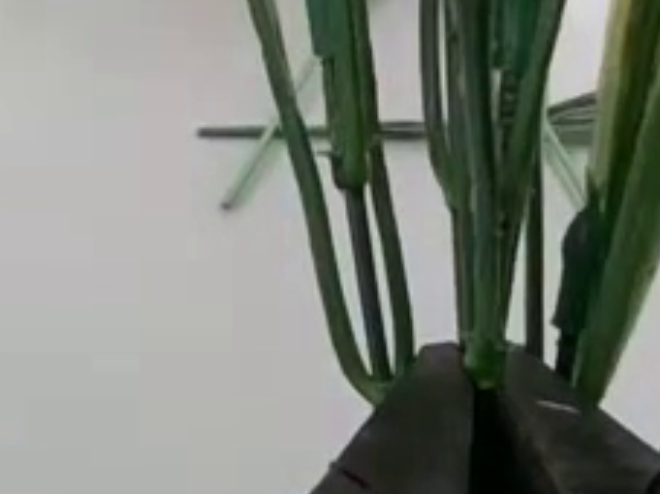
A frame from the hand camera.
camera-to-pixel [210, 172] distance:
18.1in
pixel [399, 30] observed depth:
22.0in
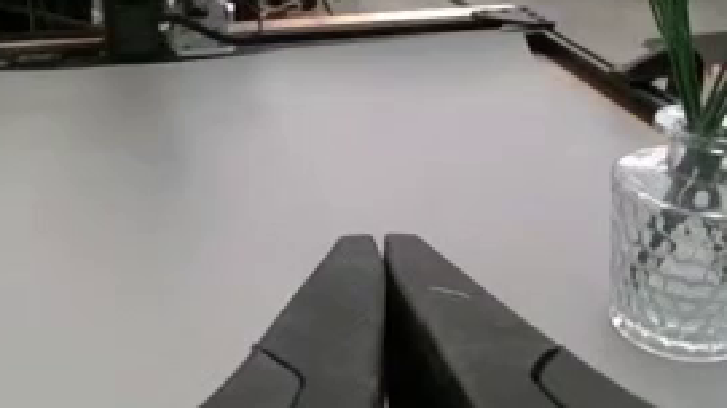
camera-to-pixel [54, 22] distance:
39.4in
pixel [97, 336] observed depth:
15.7in
